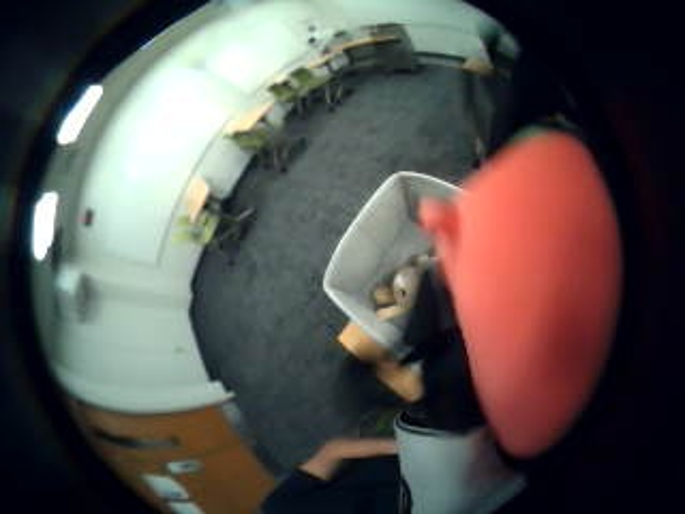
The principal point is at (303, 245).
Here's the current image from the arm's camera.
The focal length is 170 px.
Measured point to point, the surface at (364,168) and the surface at (409,121) are 0.694 meters apart.
The surface at (401,114) has a depth from the camera of 1.213 meters.
The distance from the camera to the surface at (409,121) is 1.138 meters.
Measured in 3D, the distance from the surface at (399,292) to the surface at (401,146) is 1.410 meters.
The surface at (386,133) has a depth from the camera of 1.270 meters.
Seen from the camera, the surface at (401,146) lies at a depth of 1.144 meters.
The estimated depth of the surface at (450,180) from the camera is 0.840 meters.
